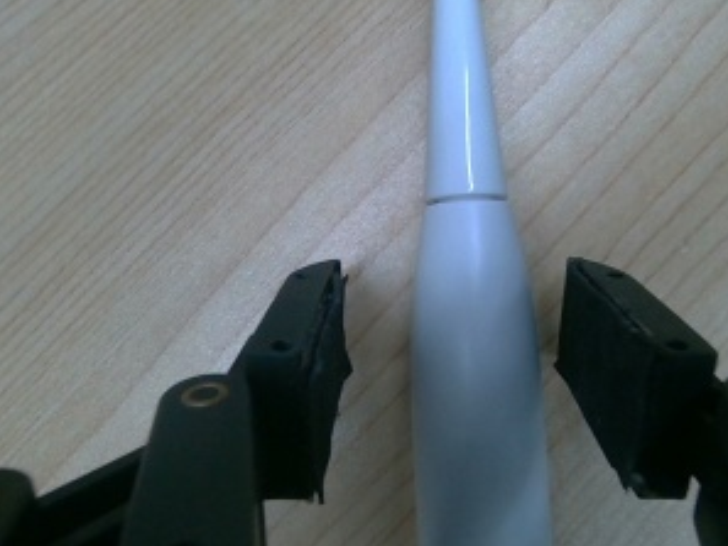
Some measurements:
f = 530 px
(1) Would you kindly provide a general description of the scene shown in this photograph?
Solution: A smooth, white, tapered object, resembling the handle of an electric toothbrush, lies on a light wood-grain surface. Two black gripper fingers are positioned on either side of its wider lower part, with a gap between them and the object.
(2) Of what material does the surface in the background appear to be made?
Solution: The surface appears to be made of light-coloured wood or a wood-grain laminate.
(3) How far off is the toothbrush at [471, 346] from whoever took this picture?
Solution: 9.3 centimetres.
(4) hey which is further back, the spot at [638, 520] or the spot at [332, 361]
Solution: The spot at [638, 520].
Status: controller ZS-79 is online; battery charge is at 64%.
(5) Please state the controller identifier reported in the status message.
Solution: ZS-79
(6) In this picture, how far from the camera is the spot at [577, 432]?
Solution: 10.8 centimetres.
